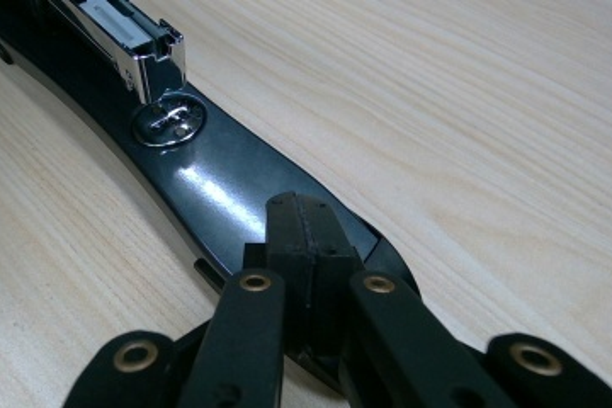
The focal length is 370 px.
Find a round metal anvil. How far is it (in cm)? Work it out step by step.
Position in the image: (169, 119)
Edges: (136, 138), (203, 105)
Size in the image = √((203 − 136)² + (138 − 105)²) = 75 px
Physical size ≈ 2.8 cm
Distance = focal length × physical size ÷ size in the image = 370 × 2.8 ÷ 75 = 13.8 cm
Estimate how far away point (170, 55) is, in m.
0.113
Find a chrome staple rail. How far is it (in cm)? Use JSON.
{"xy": [124, 31], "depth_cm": 11.4}
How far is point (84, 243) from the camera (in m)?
0.124
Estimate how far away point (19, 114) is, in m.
0.151
